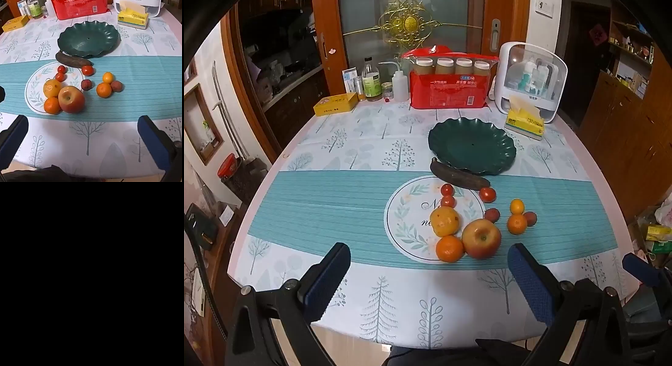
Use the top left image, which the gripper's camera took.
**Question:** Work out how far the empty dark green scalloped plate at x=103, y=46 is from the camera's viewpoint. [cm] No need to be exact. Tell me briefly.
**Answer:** I'd say 46 cm.

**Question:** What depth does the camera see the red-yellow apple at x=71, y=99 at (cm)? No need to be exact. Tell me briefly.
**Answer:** 30 cm, roughly.

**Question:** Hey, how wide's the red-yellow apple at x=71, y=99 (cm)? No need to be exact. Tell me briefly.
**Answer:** Approximately 7 cm.

